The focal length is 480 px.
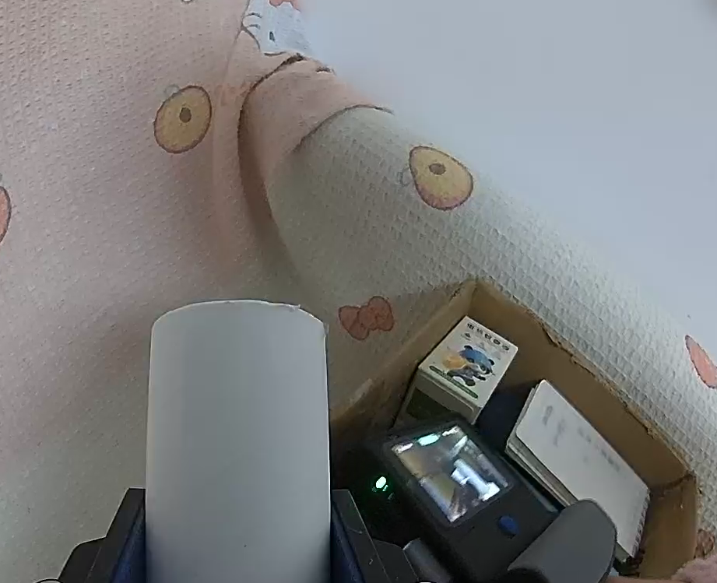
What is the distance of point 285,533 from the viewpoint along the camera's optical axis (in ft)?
0.282

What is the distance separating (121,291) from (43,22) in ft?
0.851

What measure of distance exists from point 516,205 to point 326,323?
8.47 inches

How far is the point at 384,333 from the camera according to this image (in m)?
0.434

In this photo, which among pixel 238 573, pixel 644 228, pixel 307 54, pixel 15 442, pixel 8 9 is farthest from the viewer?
pixel 307 54

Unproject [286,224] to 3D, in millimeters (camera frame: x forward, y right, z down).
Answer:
(440, -64, -63)

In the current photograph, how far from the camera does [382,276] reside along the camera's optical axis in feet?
1.355

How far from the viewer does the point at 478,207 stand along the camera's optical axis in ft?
1.202

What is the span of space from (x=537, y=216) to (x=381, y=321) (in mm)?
166

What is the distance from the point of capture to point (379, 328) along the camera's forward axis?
43.4 centimetres

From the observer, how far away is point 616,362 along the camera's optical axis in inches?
12.89

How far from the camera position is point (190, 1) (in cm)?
39.2

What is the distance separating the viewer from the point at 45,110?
31.5cm

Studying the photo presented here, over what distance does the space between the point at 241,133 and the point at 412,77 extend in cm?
18.5

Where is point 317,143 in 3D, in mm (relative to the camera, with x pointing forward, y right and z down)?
(399, -30, -128)

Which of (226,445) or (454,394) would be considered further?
(454,394)

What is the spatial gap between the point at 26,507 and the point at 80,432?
8.6 centimetres

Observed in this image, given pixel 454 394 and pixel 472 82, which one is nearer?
pixel 454 394

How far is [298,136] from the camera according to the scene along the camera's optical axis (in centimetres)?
39.9

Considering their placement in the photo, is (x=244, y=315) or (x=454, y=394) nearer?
(x=244, y=315)

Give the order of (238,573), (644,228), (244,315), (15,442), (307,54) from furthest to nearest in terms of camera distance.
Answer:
(307,54) → (644,228) → (15,442) → (244,315) → (238,573)

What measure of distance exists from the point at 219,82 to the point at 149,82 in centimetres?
6.6

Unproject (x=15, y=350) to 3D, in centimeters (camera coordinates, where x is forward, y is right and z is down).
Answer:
(32.1, -28.2, 4.0)
